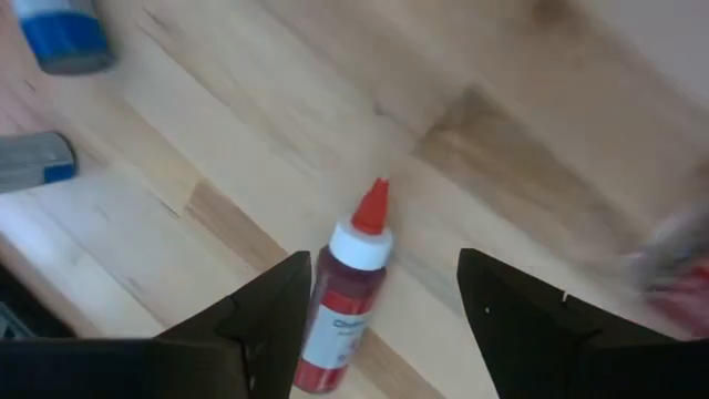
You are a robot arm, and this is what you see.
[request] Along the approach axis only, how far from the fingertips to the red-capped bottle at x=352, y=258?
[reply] 1.7 inches
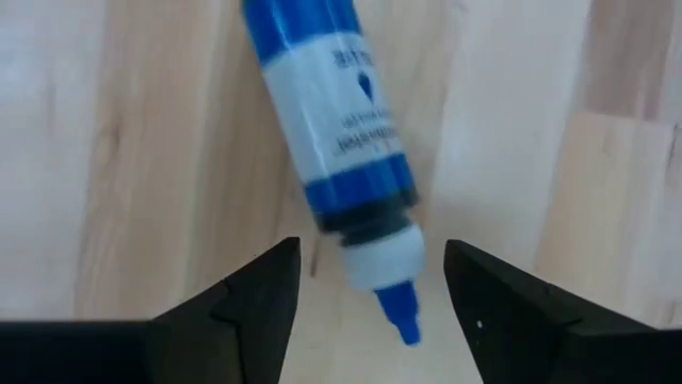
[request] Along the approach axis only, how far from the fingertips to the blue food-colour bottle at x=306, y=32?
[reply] 0.3 inches
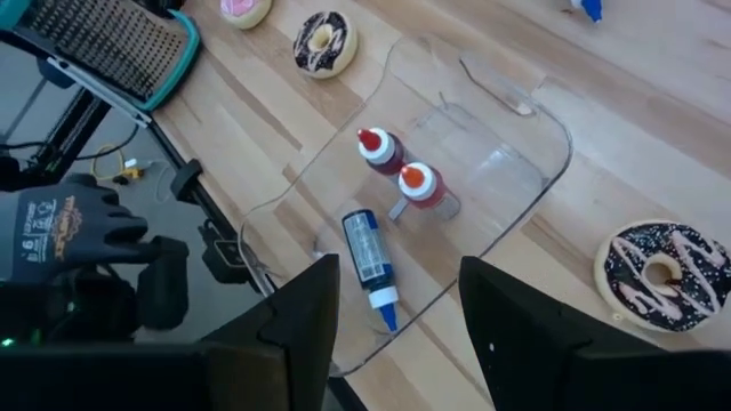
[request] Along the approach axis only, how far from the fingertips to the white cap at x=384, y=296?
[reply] 8.1 inches
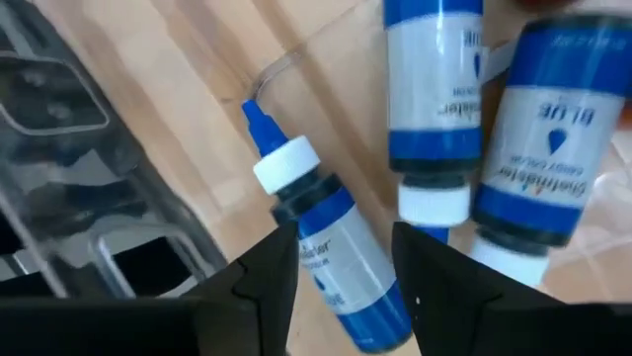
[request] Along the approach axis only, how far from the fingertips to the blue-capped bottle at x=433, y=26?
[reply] 0.7 inches
